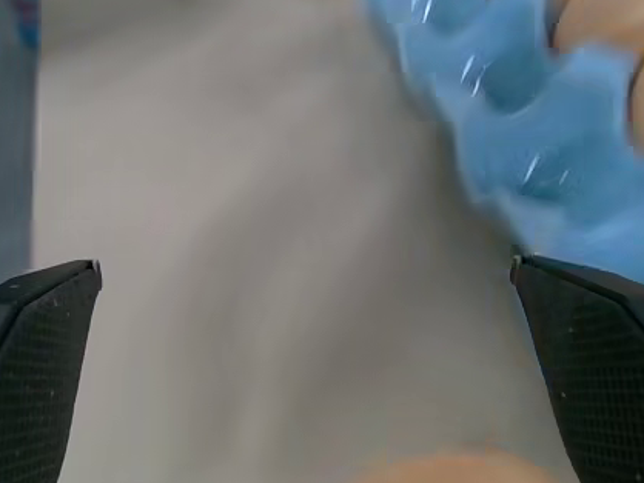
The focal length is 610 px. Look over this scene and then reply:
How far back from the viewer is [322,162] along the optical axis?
0.210m

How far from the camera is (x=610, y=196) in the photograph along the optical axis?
0.169 metres

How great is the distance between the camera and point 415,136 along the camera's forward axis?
0.717 ft

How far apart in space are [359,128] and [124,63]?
0.105 metres

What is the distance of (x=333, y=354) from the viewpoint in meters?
0.162

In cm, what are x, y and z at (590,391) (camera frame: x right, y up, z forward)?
(3.5, -2.0, 8.3)

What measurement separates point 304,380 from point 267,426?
0.050ft

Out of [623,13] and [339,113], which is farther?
[339,113]

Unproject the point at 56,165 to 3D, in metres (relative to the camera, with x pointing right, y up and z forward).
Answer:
(-0.093, 0.027, 0.209)

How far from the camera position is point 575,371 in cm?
8.7

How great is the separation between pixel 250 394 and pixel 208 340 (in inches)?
0.78

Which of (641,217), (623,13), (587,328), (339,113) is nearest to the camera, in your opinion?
(587,328)

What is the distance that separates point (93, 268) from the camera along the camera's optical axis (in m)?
0.099

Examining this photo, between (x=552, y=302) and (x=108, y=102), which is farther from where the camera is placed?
(x=108, y=102)

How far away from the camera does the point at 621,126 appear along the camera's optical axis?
0.176m

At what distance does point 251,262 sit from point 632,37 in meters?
0.131

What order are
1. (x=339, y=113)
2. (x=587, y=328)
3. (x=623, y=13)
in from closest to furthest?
(x=587, y=328) < (x=623, y=13) < (x=339, y=113)

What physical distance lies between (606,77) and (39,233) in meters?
0.175

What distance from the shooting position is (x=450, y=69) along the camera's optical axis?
211 mm

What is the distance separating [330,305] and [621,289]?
0.100m

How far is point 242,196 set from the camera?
0.653ft

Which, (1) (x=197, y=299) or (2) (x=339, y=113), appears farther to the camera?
(2) (x=339, y=113)

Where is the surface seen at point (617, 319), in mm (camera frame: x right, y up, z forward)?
(36, -9, 77)
